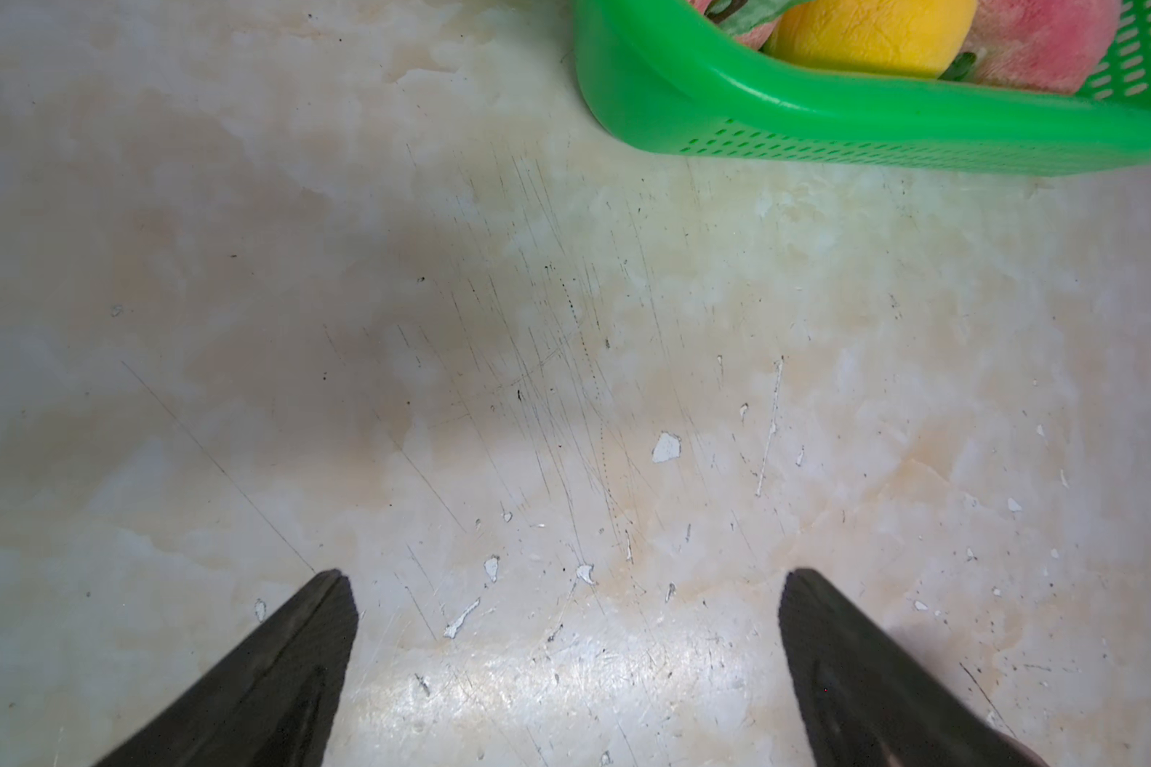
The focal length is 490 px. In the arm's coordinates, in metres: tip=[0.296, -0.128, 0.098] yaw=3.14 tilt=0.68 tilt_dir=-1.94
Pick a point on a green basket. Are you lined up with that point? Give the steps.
Green basket: at (654, 110)
Going straight down, the gripper lands at: (495, 513)
Offset right in the picture: about 0.043 m
Offset up in the picture: about 0.125 m
Picture right, in the arm's axes = (cos(yaw), sin(yaw)) = (cos(3.14), sin(3.14)) = (-1.000, 0.002)
Picture up, in the arm's axes = (-sin(yaw), cos(yaw)) = (-0.002, -1.000)
Move = offset right * picture right + offset up * picture up = 0.043 * (-1.000, 0.002) + 0.125 * (-0.002, -1.000) = (-0.043, -0.125) m
Goal = tip + move = (0.296, -0.128) + (-0.043, -0.125) = (0.253, -0.253) m
Length of the move = sqrt((-0.043)^2 + (-0.125)^2) = 0.132 m
Lined up (within 0.02 m)? 0.132 >= 0.02, so no
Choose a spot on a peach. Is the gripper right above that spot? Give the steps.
Peach: at (1043, 31)
Going straight down, the gripper lands at: (495, 513)
Offset right in the picture: about 0.202 m
Offset up in the picture: about 0.170 m
Picture right, in the arm's axes = (cos(yaw), sin(yaw)) = (cos(3.14), sin(3.14)) = (-1.000, 0.002)
Picture up, in the arm's axes = (-sin(yaw), cos(yaw)) = (-0.002, -1.000)
Move = offset right * picture right + offset up * picture up = 0.202 * (-1.000, 0.002) + 0.170 * (-0.002, -1.000) = (-0.202, -0.170) m
Goal = tip + move = (0.296, -0.128) + (-0.202, -0.170) = (0.094, -0.298) m
Length of the move = sqrt((-0.202)^2 + (-0.170)^2) = 0.264 m
Lined up (within 0.02 m)? 0.264 >= 0.02, so no
